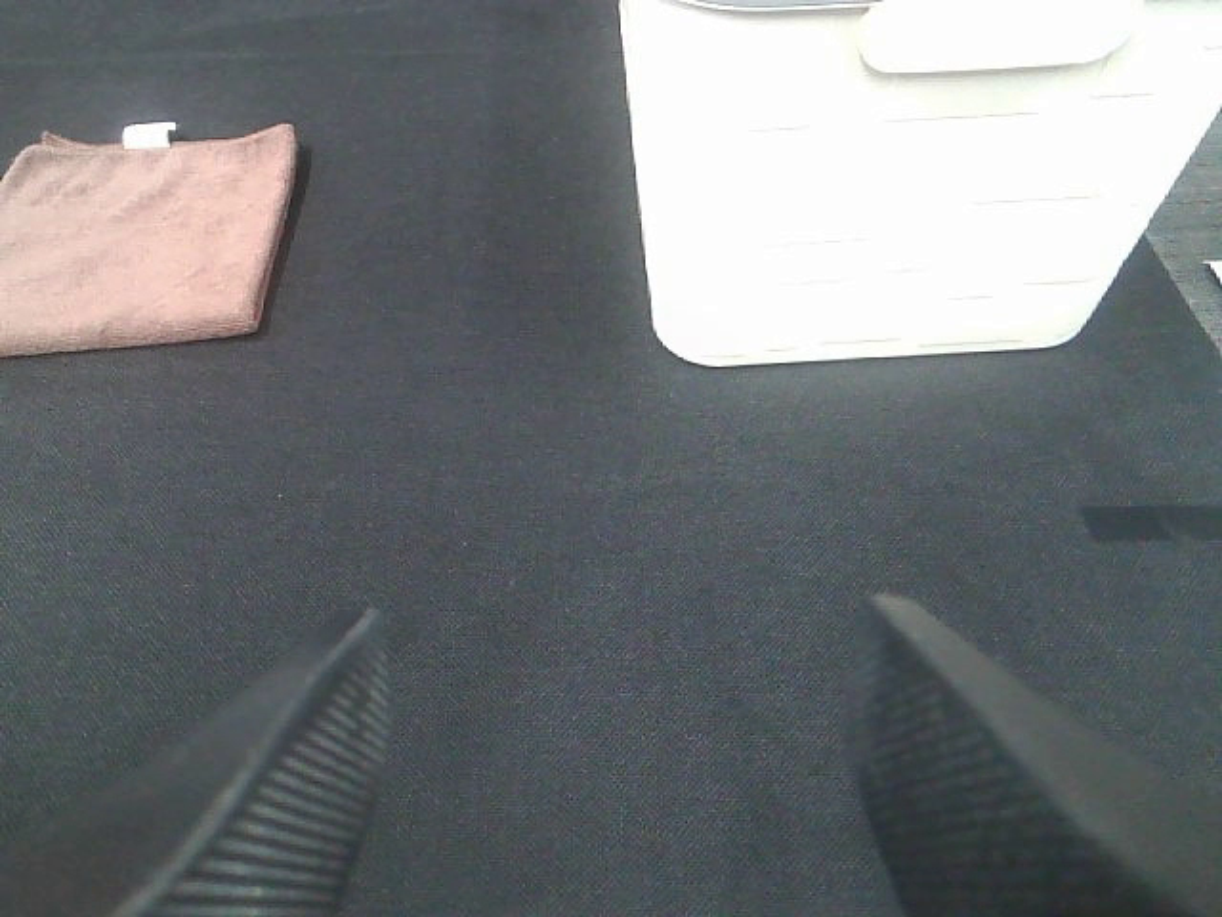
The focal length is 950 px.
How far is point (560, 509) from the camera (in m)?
0.42
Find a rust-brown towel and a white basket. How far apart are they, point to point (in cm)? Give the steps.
Rust-brown towel: pixel (128, 247), depth: about 53.2 cm
White basket: pixel (898, 176), depth: about 36.6 cm
Difference in the image plane: about 37.6 cm
Depth difference = 53.2 - 36.6 = 16.6 cm
Total distance = sqrt(difference in the image plane^2 + depth difference^2) = sqrt(37.6^2 + 16.6^2) = 41.1 cm
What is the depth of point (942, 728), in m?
0.10
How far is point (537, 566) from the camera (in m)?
0.41
